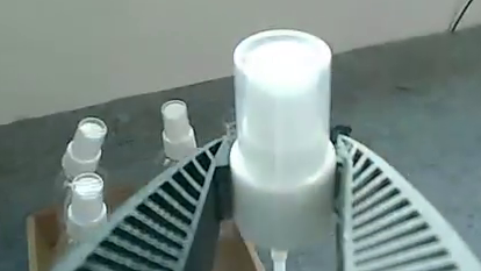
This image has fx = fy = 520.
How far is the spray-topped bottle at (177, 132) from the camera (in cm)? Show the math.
True span ≈ 2.3 cm
Opposite edges: (161, 134), (194, 131)
Apparent span = √((194 - 161)² + (134 - 131)²) = 33 px
Distance = focal length × true span / apparent span = 520 × 2.3 / 33 = 36.2 cm
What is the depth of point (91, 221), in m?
0.306
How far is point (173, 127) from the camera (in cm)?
35.9
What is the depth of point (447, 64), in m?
0.704
